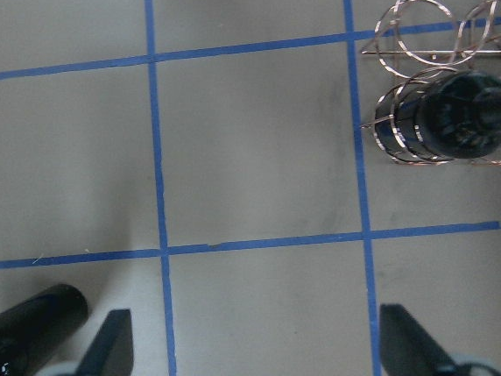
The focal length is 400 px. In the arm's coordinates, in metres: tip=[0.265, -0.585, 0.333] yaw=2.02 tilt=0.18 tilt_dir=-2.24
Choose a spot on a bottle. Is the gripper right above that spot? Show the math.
Bottle: pixel (453, 112)
Where the gripper would land: (256, 233)
Gap right in the picture ≈ 0.152 m
Gap up in the picture ≈ 0.106 m
Picture right, in the arm's axes = (cos(yaw), sin(yaw)) = (cos(2.02), sin(2.02)) = (-0.434, 0.901)
Picture up, in the arm's axes = (-sin(yaw), cos(yaw)) = (-0.901, -0.434)
Move = gap right × picture right + gap up × picture up = 0.152 × (-0.434, 0.901) + 0.106 × (-0.901, -0.434) = (-0.161, 0.091) m
Goal = tip + move = (0.265, -0.585) + (-0.161, 0.091) = (0.104, -0.494) m
Distance to move = √((-0.161)² + 0.091²) = 0.185 m
Lined up (within 0.02 m)? 0.185 ≥ 0.02, so no
